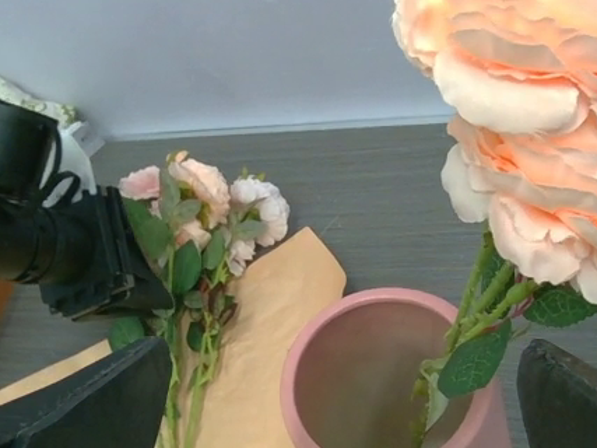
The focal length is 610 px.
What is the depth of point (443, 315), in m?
0.252
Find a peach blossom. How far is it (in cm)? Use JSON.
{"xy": [561, 27], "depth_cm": 11.8}
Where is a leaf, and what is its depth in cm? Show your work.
Location: (474, 361)
Opposite edges: (438, 383), (506, 347)
Size in the image = sqrt((506 - 438)^2 + (383 - 347)^2) = 77 px
Actual size ≈ 2.8 cm
Depth = focal length * actual size / size in the image = 610 * 2.8 / 77 = 22.2 cm
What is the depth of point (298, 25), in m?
0.644
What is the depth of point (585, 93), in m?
0.129
